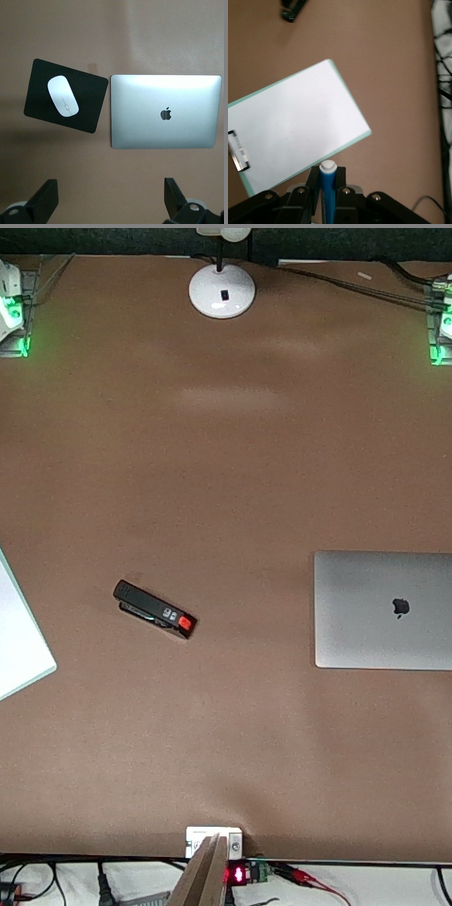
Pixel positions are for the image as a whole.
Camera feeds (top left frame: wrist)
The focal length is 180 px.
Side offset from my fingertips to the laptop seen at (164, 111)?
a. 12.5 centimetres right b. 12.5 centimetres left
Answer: a
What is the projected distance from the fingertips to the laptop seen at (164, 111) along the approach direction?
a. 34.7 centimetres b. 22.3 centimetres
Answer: a
